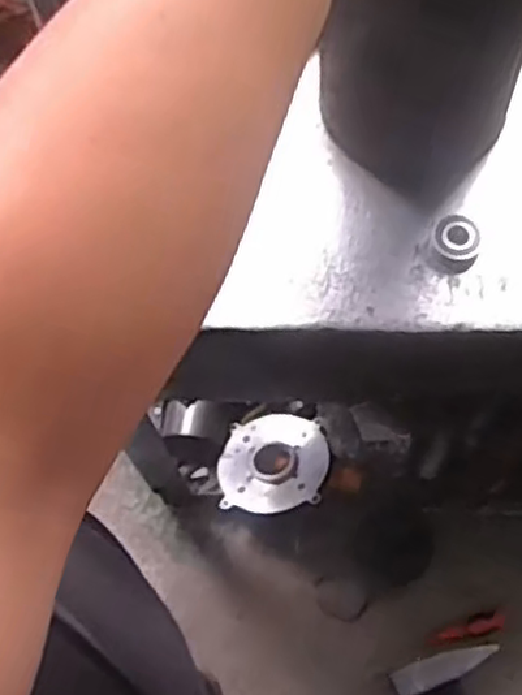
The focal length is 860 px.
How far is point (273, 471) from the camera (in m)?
0.916
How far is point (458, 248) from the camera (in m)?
0.555
